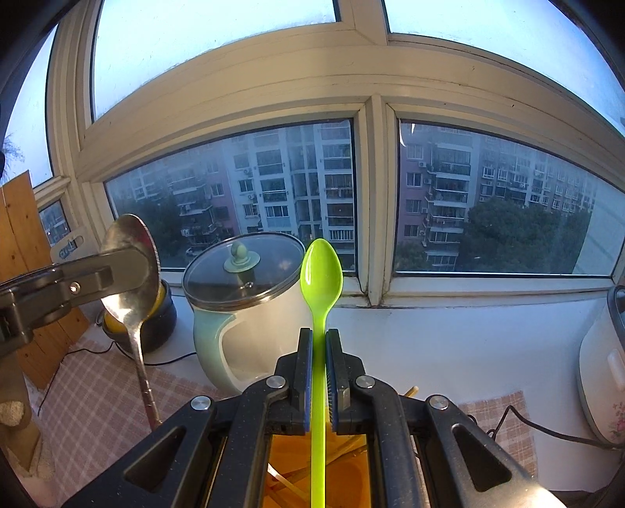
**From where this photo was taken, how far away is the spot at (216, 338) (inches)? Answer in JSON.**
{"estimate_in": 8.7}

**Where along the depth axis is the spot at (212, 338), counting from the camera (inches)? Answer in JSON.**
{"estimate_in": 8.6}

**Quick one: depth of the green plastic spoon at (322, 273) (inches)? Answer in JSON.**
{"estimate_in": 5.3}

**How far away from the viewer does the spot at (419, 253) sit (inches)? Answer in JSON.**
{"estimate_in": 16.3}

